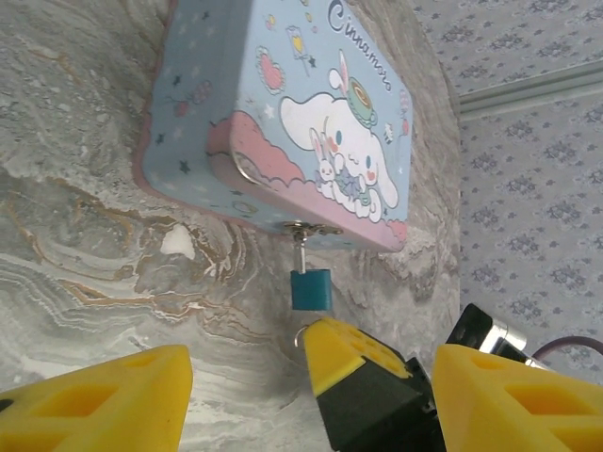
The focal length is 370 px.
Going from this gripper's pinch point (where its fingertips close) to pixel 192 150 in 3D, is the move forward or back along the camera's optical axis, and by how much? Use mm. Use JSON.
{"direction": "forward", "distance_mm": 58}

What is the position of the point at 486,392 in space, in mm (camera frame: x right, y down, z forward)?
(34, 30, 67)

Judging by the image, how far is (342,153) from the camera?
20.2cm

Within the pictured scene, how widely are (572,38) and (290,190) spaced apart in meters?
0.66

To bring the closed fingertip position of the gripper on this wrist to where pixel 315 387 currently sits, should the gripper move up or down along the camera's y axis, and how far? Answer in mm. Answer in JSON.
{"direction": "down", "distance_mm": 55}

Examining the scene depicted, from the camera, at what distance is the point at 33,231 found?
0.15 metres

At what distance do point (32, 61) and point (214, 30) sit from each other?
0.247ft

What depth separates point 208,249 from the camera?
22.3cm

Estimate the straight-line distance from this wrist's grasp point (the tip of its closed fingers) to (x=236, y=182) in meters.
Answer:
0.08

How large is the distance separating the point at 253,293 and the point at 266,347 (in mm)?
41

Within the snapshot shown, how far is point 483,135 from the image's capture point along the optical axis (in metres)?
0.74

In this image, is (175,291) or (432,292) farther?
(432,292)

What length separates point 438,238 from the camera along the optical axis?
58.9cm

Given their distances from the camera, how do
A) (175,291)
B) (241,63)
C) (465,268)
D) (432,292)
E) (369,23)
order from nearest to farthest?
(241,63) → (175,291) → (369,23) → (432,292) → (465,268)

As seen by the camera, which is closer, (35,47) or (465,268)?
(35,47)

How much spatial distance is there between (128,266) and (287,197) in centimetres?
8.7

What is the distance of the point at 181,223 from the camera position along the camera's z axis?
0.21 metres

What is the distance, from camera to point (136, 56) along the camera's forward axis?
18.7cm

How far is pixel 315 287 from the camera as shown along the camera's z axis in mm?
211

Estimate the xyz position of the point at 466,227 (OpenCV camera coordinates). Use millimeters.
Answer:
(324, 3, 711)

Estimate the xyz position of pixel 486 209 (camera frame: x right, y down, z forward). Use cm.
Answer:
(35.8, -3.2, 70.3)

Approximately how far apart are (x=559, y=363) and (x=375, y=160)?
572 millimetres

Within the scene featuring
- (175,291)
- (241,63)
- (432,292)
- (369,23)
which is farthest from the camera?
(432,292)

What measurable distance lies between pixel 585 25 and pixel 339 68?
57.7 centimetres

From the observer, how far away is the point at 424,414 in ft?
0.58

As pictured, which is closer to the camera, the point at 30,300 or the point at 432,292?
the point at 30,300

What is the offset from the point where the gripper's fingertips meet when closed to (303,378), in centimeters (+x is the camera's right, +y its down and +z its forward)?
(0.2, 8.7, 20.1)
